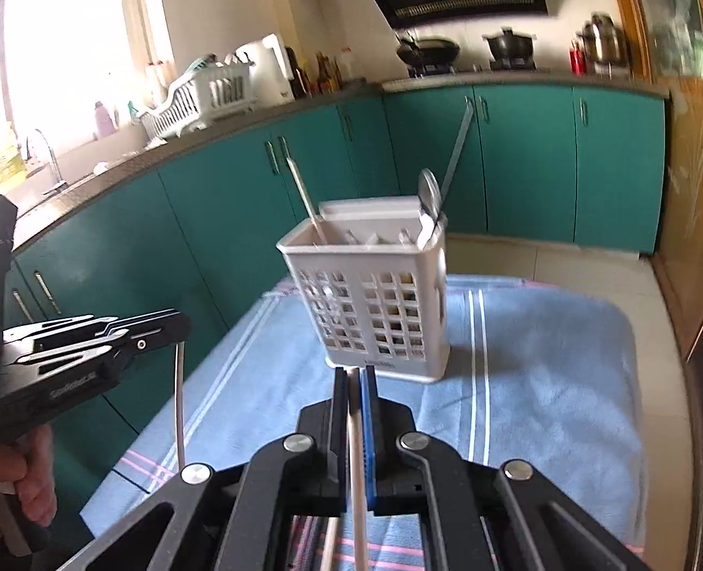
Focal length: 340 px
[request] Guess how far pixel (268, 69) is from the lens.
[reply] 35.3 inches.
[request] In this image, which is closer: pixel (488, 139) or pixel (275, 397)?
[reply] Pixel (275, 397).
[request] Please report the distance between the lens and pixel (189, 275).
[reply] 28.0 inches.
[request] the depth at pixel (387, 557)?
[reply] 7.3 inches.
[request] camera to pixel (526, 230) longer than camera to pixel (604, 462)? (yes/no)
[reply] Yes.
